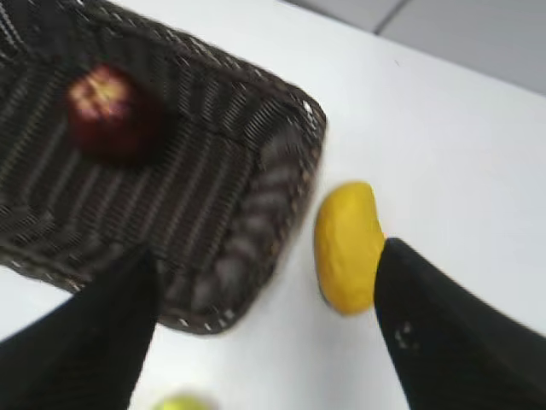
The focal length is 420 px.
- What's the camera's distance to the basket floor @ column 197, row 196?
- 381 millimeters
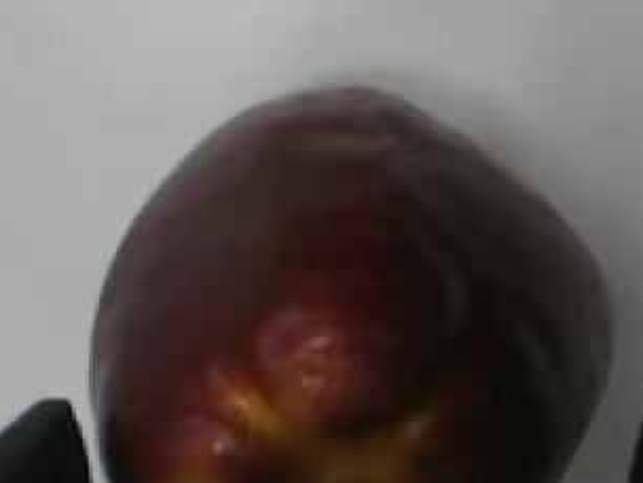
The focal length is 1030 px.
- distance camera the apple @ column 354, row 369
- 96 millimeters
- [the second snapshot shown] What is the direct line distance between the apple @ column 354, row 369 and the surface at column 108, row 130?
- 83 millimeters
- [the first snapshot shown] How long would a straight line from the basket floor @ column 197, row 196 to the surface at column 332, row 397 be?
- 207 millimeters
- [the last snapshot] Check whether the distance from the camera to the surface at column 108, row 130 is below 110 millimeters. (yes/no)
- no
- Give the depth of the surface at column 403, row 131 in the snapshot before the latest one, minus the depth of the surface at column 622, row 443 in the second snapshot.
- 227 millimeters
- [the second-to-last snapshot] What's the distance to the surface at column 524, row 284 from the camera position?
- 372 millimeters
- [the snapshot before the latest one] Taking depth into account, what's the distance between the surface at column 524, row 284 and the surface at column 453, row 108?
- 172 millimeters
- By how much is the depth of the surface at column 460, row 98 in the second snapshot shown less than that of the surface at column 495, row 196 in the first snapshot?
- 234 millimeters
